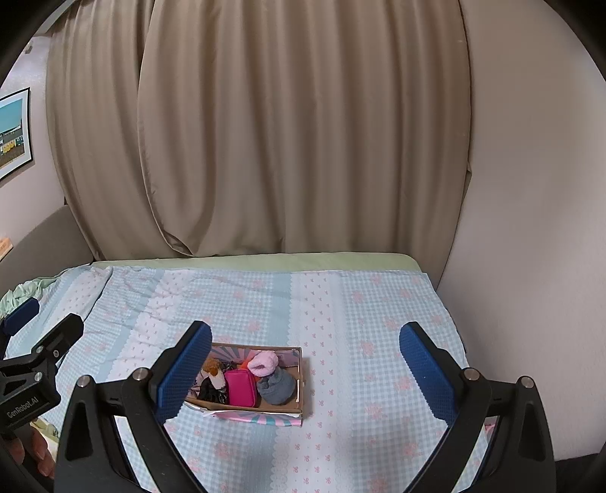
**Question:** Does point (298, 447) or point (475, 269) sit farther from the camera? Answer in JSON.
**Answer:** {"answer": "point (475, 269)"}

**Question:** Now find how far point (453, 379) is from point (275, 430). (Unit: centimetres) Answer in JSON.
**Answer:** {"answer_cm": 52.9}

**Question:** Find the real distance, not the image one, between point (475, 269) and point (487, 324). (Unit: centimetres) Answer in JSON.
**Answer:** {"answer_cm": 21.1}

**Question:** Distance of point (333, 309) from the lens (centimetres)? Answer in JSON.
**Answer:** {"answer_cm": 74.1}

